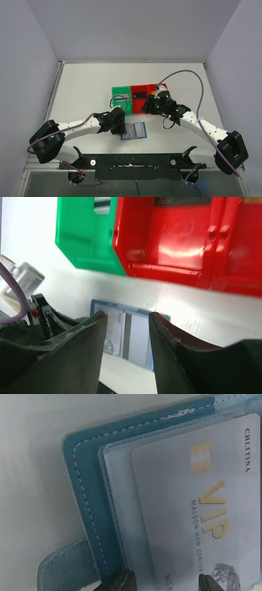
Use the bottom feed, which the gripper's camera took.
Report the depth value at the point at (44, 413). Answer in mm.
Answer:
It's 130 mm away.
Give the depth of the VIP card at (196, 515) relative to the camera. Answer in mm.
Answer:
Its depth is about 148 mm.
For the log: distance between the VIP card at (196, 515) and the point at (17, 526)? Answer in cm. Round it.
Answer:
Roughly 7 cm.
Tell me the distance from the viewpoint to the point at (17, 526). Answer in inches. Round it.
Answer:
6 in from the camera.
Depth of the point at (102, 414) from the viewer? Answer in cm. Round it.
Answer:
13 cm from the camera.
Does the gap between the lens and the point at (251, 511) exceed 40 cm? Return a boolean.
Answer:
false
